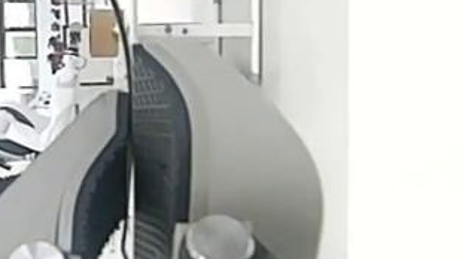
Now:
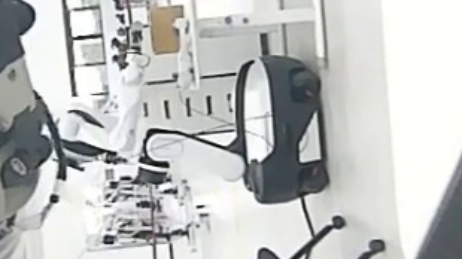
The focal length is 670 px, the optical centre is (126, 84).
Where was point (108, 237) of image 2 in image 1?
hidden
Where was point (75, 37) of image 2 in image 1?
[7, 29]
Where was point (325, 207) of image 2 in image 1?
hidden
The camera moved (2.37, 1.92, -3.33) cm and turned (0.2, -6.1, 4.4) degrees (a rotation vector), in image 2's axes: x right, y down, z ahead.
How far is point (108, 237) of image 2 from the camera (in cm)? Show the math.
Match in image 1: hidden, so can't triangulate
Depth ≈ 639.1 cm
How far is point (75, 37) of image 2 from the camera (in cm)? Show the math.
Match in image 1: (7, 29)
Lens distortion: small
Corrected for the turn = (7, 29) rotated by (-0.2, 6.1, -4.4) degrees = (76, 39)
Disparity in y = 39 - 37 = 2 px, too small to triangulate
Depth ≈ 673.0 cm
